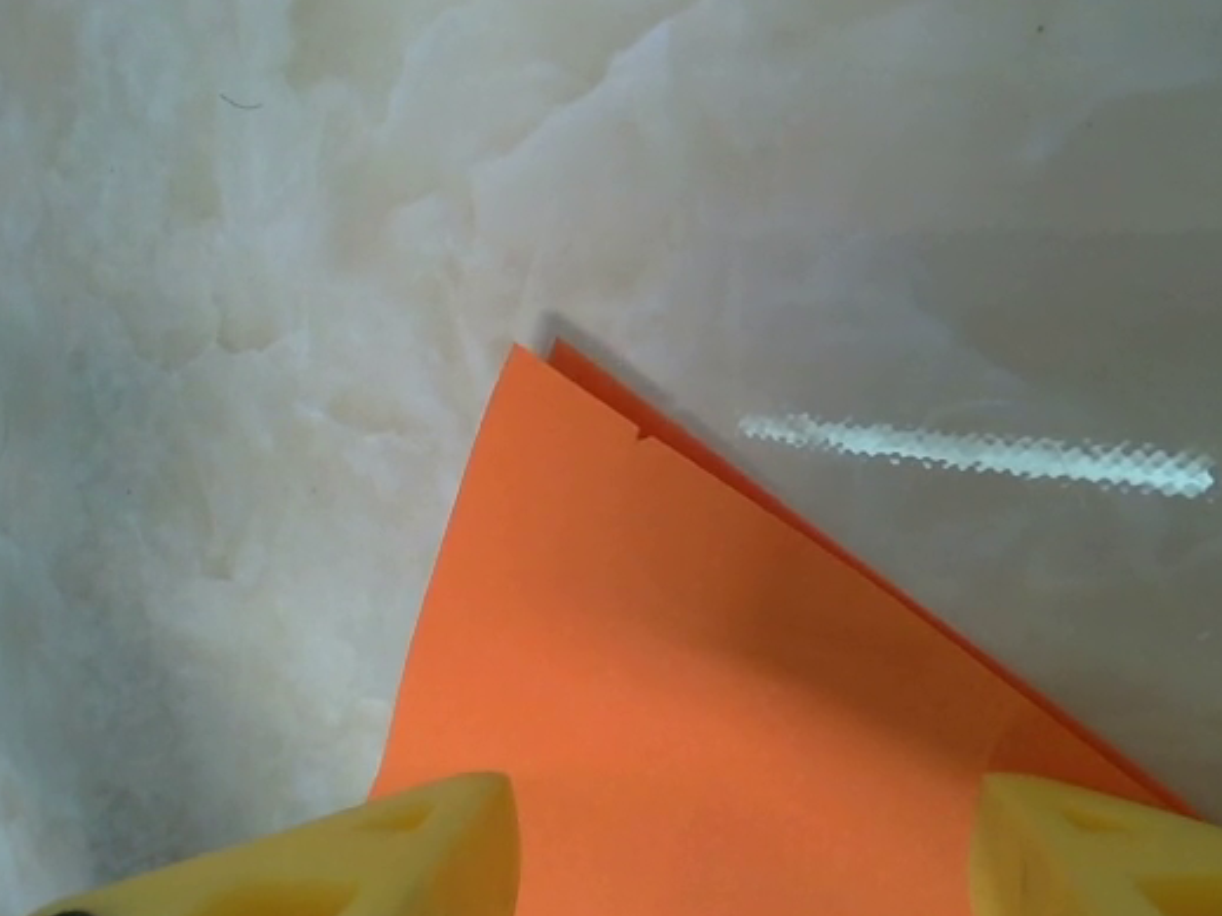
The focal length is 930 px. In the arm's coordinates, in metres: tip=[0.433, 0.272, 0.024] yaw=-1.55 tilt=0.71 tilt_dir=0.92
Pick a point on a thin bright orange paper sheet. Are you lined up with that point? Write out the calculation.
Thin bright orange paper sheet: at (747, 745)
Spot straight below the gripper: (815, 776)
Offset right in the image: about -0.009 m
Offset up in the image: about 0.001 m
Image right, in the arm's axes = (cos(yaw), sin(yaw)) = (cos(-1.55), sin(-1.55)) = (0.021, -1.000)
Image up, in the arm's axes = (-sin(yaw), cos(yaw)) = (1.000, 0.021)
Move = offset right * image right + offset up * image up = -0.009 * (0.021, -1.000) + 0.001 * (1.000, 0.021) = (0.001, 0.009) m
Target = tip + move = (0.433, 0.272) + (0.001, 0.009) = (0.434, 0.281) m
Distance to move = sqrt(0.001^2 + 0.009^2) = 0.009 m
Lined up (within 0.02 m)? 0.009 < 0.02, so yes
